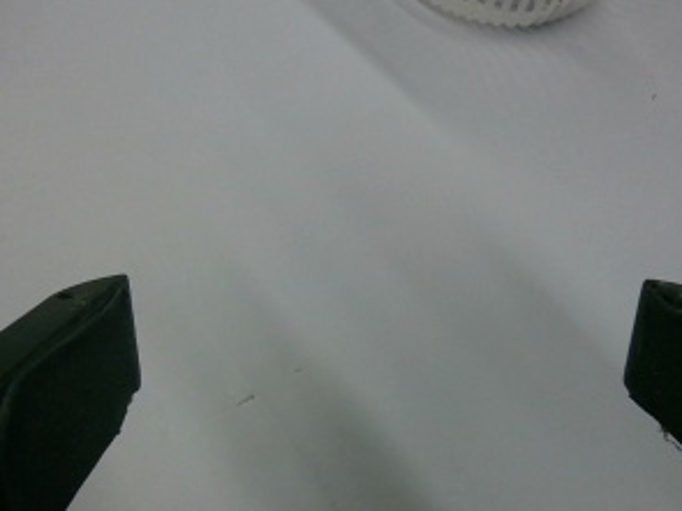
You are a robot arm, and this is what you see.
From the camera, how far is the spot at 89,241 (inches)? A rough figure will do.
about 7 inches
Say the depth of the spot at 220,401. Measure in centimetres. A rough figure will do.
about 16 centimetres
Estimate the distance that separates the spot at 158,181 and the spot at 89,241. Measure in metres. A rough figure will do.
about 0.04 metres
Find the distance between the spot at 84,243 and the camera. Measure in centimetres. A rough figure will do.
about 19 centimetres
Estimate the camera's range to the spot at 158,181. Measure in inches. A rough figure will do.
about 8 inches
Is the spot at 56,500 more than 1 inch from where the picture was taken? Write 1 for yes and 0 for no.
1
